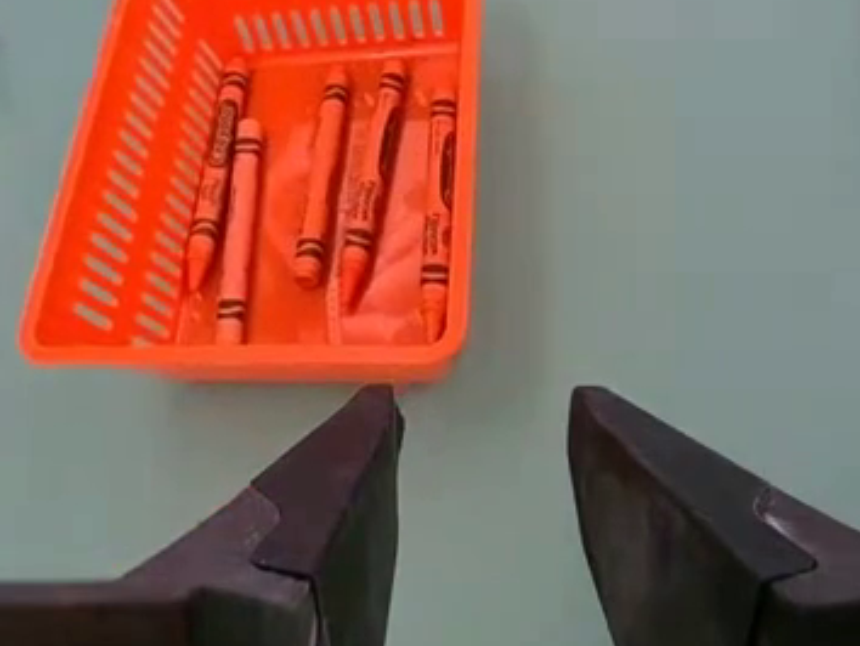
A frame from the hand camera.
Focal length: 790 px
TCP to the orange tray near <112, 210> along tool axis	132 mm.
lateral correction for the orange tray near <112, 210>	Left.
